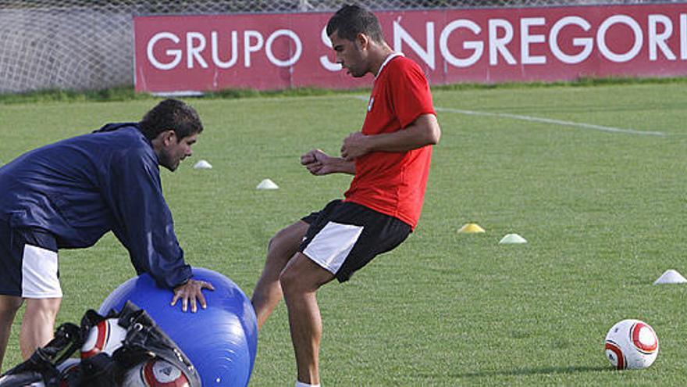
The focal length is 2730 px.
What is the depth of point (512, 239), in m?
22.31
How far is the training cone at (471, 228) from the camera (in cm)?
2334.4
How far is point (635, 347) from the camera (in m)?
14.35
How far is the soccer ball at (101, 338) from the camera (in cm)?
1185.9
